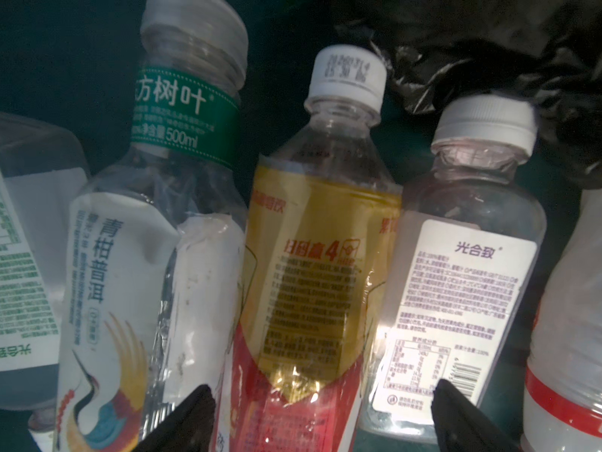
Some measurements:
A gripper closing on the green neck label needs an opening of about 2.8 centimeters.
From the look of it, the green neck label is 10.0 centimeters from the camera.
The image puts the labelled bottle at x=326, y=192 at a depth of 8.8 centimeters.
